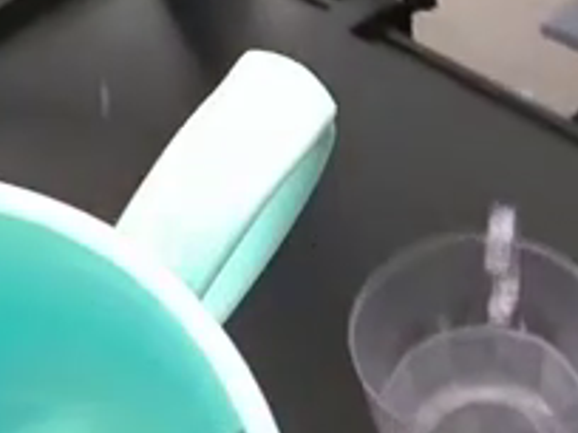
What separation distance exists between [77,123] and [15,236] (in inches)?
17.40

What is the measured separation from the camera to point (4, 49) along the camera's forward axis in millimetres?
606

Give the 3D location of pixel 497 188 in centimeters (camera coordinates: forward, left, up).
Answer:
(43.5, -9.3, 1.2)

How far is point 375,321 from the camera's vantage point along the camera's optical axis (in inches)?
11.73

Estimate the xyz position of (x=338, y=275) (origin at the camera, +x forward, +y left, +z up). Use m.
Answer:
(0.414, -0.021, -0.027)

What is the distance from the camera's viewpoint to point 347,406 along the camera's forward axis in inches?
14.41

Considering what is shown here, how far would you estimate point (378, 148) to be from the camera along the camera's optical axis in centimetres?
46.9

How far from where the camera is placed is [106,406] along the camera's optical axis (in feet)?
0.460

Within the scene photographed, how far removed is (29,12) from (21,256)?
1.840 ft

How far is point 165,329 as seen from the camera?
3.99 inches

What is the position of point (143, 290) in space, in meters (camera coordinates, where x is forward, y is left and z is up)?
(0.098, 0.016, -0.008)

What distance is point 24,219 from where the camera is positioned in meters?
0.100

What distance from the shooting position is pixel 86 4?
0.625 m

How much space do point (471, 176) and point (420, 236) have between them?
43mm

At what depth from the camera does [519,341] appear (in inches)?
11.57
